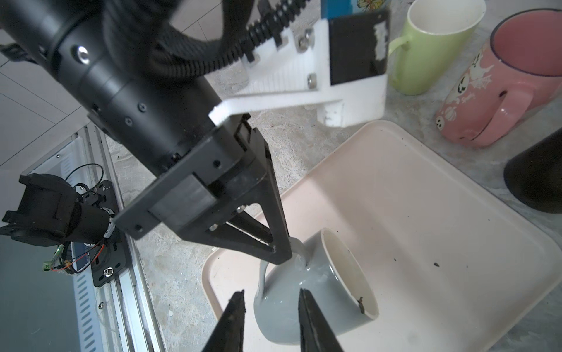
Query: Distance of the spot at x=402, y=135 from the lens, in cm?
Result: 30.8 cm
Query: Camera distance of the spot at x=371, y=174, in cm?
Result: 30.4 cm
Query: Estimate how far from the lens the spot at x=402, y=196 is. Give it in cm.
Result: 28.3 cm
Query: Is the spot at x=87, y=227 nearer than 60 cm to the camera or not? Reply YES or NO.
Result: YES
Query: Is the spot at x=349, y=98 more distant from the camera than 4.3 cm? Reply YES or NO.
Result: YES
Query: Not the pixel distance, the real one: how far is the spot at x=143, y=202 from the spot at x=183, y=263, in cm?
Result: 29.1 cm
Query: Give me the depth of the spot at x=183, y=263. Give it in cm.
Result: 33.2 cm
